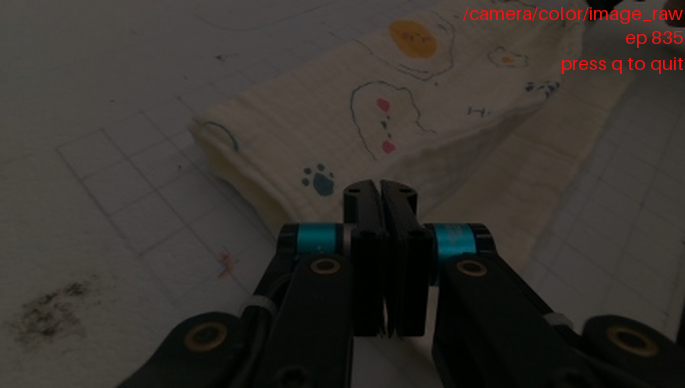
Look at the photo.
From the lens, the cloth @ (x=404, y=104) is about 0.206 meters away.
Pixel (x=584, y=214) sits 0.177 meters from the camera.
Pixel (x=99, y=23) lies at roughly 0.217 meters from the camera.
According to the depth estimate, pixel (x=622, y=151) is 0.214 meters from the camera.
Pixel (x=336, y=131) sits 0.179 meters from the camera.
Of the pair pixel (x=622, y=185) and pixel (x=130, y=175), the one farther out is pixel (x=622, y=185).
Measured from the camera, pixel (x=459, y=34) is 0.262 meters away.
